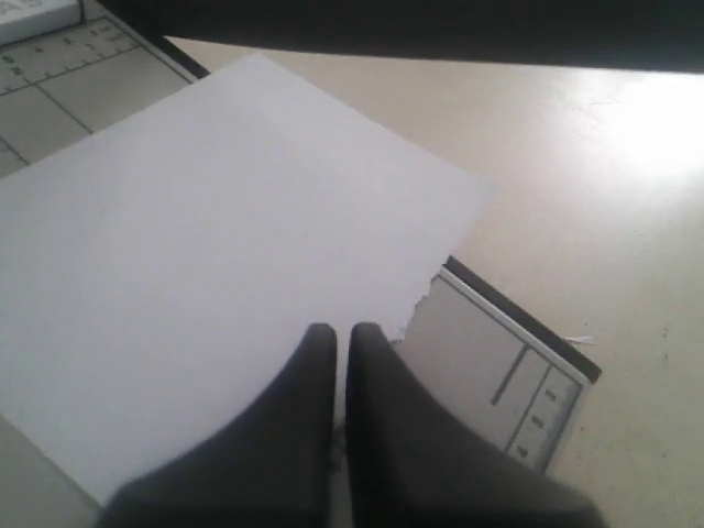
What's the distance from my viewpoint to the paper seen at x=174, y=248? Use a full sentence.
Answer:
The estimated depth of the paper seen at x=174, y=248 from the camera is 14.6 centimeters.
To aim at the paper seen at x=174, y=248, where should the TCP go, across and up or down? Use a full sentence.
Answer:
The end effector points straight at the paper seen at x=174, y=248 after shifting 4.9 centimeters to the left and 1.9 centimeters up.
